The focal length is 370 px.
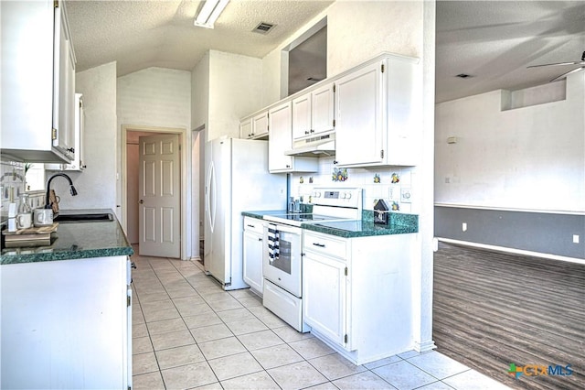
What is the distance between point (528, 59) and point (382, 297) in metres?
4.59

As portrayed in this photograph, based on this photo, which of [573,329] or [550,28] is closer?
[573,329]

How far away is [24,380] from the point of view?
1.58 meters

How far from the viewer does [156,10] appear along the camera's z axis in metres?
3.49

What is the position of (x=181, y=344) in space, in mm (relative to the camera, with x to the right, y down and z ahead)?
(-843, 1135, 2777)

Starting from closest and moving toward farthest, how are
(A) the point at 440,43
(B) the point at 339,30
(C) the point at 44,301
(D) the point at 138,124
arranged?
(C) the point at 44,301 → (B) the point at 339,30 → (A) the point at 440,43 → (D) the point at 138,124

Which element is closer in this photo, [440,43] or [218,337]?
[218,337]

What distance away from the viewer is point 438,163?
7.96 meters

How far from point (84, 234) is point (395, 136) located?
83.7 inches

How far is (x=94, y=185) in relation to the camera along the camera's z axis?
4496mm

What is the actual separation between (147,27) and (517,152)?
20.0 feet

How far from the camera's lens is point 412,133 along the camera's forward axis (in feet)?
8.80

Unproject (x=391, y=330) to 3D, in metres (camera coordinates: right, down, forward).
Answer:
(0.71, 0.96, 2.61)

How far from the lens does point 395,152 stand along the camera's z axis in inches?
103

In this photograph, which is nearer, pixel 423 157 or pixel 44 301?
pixel 44 301

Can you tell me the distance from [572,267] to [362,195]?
14.0 feet

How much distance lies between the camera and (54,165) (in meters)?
3.48

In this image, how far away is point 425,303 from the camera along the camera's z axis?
8.84 ft

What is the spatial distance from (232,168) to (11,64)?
2.75m

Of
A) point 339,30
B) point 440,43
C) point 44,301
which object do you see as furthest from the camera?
point 440,43

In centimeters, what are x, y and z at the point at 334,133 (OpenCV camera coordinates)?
(36, -53, 316)

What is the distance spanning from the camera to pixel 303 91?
360cm

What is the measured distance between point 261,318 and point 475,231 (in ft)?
17.8
